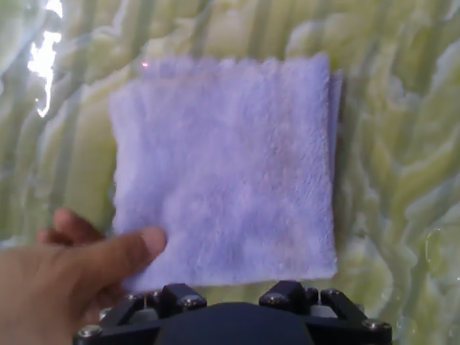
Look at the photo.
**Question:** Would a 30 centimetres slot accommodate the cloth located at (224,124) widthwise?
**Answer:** Yes

